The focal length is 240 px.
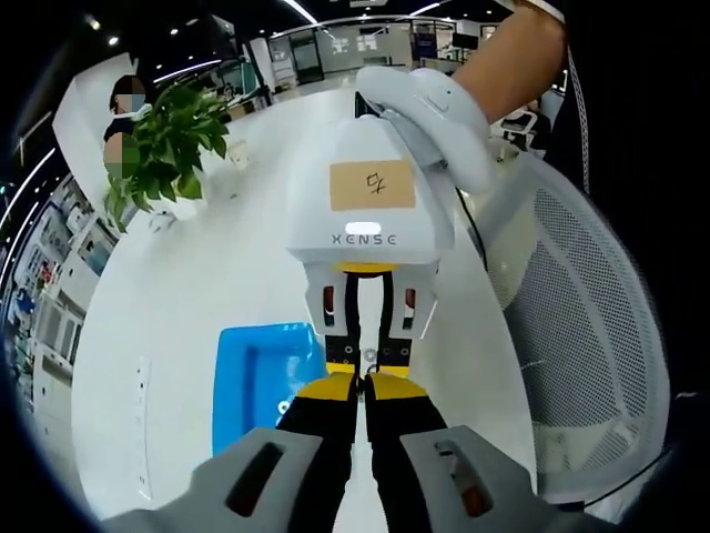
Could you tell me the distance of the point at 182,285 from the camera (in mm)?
362

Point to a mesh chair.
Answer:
(577,333)

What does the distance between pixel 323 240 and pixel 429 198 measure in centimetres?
3.5

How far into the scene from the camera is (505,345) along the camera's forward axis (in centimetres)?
23.2

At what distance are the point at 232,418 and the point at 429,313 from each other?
0.806 ft

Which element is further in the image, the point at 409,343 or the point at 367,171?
the point at 409,343

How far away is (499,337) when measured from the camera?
0.240 meters

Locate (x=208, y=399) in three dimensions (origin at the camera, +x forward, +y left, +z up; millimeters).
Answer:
(233, 208, -181)

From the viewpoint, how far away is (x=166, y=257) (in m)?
0.428

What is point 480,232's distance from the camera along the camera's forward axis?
1.080 ft

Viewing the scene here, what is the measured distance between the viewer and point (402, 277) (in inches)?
5.41

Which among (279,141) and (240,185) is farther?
(279,141)

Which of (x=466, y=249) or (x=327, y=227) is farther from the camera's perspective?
(x=466, y=249)

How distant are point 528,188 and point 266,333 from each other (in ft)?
1.230

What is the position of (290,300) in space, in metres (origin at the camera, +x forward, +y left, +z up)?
(0.314, 0.097, -0.047)

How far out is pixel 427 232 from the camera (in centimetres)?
6.7

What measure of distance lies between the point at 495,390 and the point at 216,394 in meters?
0.308

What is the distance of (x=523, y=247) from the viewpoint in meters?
0.272
